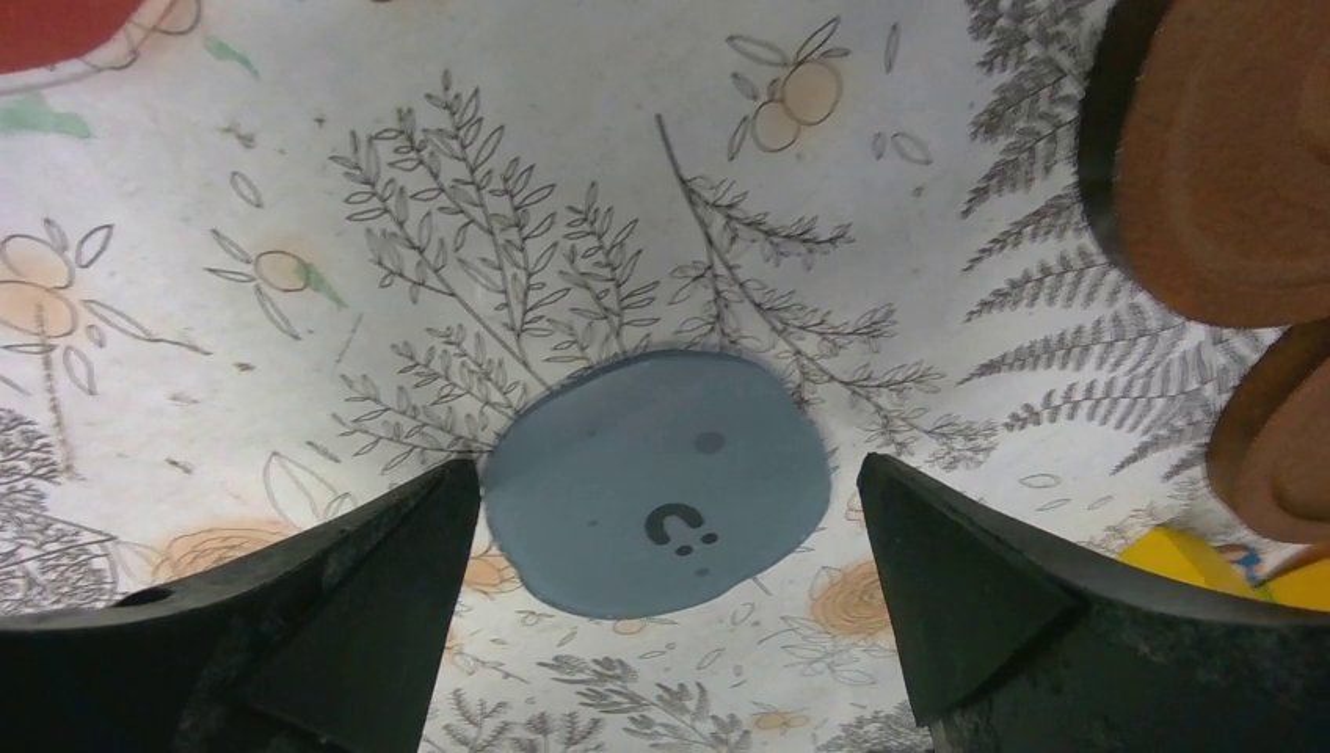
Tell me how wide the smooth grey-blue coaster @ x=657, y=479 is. 3.1 inches
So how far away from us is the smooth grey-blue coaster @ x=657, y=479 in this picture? 6.1 inches
